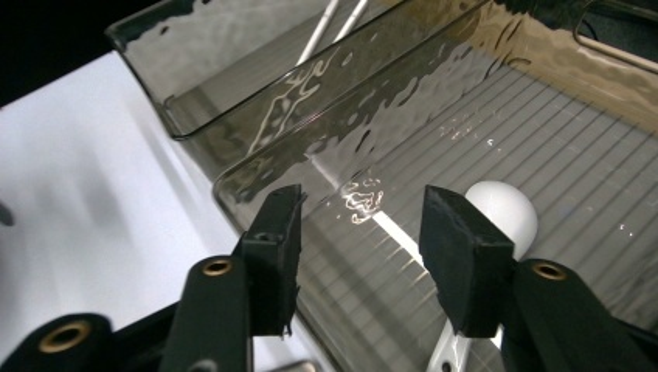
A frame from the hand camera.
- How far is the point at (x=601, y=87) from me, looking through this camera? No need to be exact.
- I'd estimate 237 mm.
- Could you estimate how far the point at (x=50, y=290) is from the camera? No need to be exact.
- Maybe 234 mm.
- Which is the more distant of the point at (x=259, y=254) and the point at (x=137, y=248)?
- The more distant is the point at (x=137, y=248).
